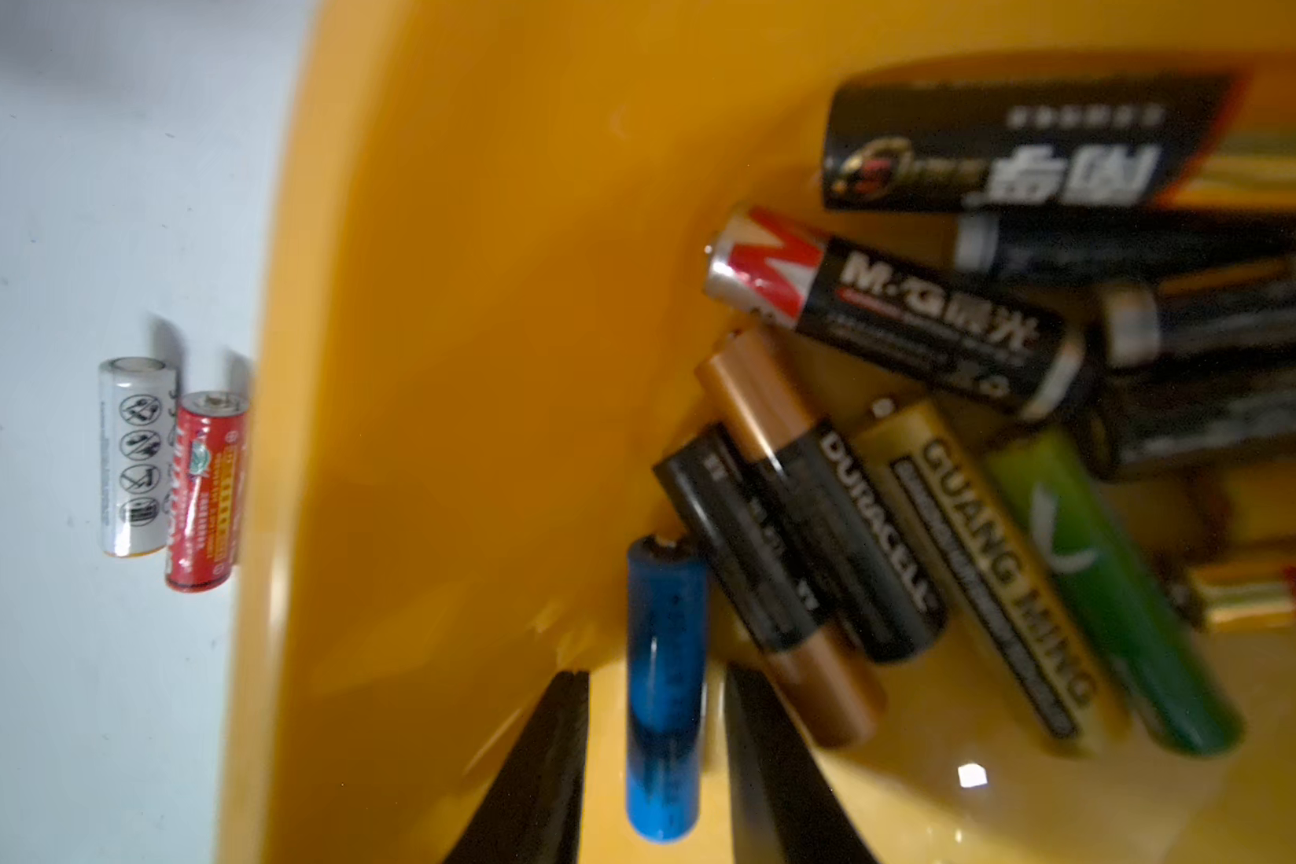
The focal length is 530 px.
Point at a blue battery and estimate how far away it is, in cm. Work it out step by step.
Position in the image: (662, 713)
Edge pixels: (627, 689), (705, 690)
Span in the image = sqrt((705 - 627)**2 + (690 - 689)**2) = 78 px
Actual span ~ 1.3 cm
Distance from the camera = focal length * actual span / span in the image = 530 * 1.3 / 78 = 8.8 cm
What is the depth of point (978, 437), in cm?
7.9
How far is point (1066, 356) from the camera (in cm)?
6.8
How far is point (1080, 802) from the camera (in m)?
0.081
